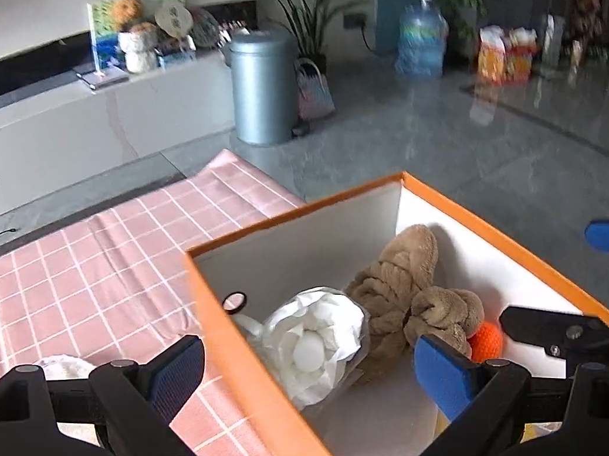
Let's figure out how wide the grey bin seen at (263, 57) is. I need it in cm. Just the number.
22.5
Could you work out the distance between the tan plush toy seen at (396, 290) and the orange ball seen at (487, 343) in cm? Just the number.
8.4
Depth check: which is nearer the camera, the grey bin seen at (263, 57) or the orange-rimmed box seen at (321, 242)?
orange-rimmed box
